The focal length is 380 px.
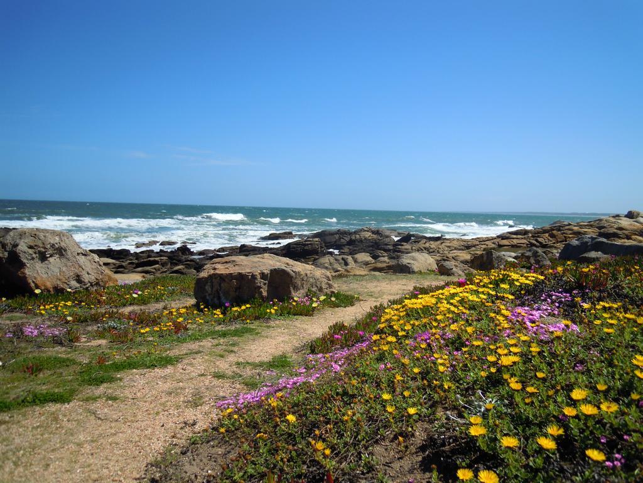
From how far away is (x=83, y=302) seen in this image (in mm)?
11086

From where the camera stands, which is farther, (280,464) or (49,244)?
(49,244)

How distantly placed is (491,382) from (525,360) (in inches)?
18.1

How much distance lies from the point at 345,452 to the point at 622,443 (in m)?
2.05

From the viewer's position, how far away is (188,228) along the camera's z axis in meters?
53.6

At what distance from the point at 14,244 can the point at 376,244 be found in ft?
99.3

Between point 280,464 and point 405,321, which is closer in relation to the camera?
point 280,464

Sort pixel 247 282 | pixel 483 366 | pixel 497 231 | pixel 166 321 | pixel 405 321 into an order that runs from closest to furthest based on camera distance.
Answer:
pixel 483 366, pixel 405 321, pixel 166 321, pixel 247 282, pixel 497 231

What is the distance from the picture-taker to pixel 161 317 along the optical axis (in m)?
9.59

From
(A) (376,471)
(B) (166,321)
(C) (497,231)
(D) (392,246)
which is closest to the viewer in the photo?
(A) (376,471)

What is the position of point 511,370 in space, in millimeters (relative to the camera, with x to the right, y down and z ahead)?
(1801, 1223, 3594)

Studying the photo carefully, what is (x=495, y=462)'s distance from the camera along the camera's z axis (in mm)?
2754

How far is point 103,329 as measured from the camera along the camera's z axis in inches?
333

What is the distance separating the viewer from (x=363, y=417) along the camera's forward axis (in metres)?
3.68

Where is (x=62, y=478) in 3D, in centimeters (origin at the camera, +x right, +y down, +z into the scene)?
(-246, 224, 360)

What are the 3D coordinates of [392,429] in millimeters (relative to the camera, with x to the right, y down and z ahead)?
(657, 1727, 3492)

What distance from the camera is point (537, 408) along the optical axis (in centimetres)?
300

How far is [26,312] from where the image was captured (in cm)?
988

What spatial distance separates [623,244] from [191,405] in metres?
14.3

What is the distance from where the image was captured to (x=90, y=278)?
13078mm

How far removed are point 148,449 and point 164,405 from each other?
0.99 metres

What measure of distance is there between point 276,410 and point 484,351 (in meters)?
2.41

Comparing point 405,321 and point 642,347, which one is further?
point 405,321
